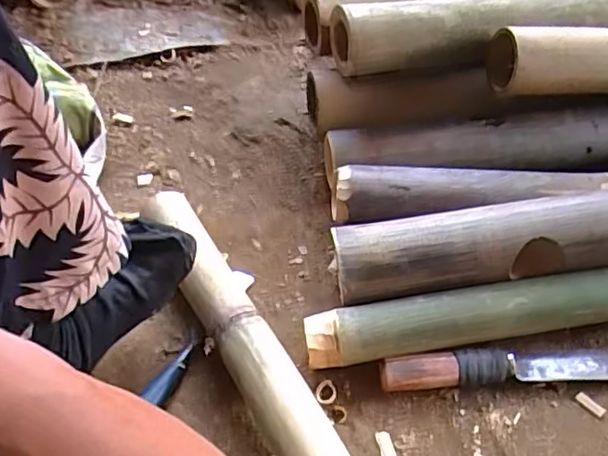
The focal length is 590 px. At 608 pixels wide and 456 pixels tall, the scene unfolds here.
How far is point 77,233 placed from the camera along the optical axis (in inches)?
19.27

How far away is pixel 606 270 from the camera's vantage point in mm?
608

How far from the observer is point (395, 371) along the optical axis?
57.9 cm

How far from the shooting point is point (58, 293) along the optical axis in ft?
1.662

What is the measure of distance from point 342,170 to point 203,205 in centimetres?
20.0

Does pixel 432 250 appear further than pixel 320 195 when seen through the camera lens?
No

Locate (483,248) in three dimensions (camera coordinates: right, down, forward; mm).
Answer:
(186, 21, 595)

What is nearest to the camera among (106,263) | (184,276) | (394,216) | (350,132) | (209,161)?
(106,263)

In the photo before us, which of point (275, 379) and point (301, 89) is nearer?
point (275, 379)

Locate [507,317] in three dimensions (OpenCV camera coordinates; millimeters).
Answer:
(212, 93, 591)

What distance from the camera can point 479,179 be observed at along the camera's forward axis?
674 mm

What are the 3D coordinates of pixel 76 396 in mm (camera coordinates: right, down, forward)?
(-96, 72, 263)

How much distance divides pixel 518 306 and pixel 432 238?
0.115 m

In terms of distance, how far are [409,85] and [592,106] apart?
9.77 inches

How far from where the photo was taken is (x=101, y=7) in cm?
98.0

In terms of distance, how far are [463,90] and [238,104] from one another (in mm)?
322

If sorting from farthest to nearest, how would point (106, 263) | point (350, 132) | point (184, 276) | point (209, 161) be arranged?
1. point (209, 161)
2. point (350, 132)
3. point (184, 276)
4. point (106, 263)

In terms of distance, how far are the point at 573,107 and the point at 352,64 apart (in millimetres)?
301

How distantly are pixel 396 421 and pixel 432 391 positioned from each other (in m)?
0.051

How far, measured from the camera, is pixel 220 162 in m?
0.818

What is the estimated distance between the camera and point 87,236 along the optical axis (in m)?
0.495

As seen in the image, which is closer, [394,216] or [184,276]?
[184,276]

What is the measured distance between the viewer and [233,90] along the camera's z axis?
880 mm
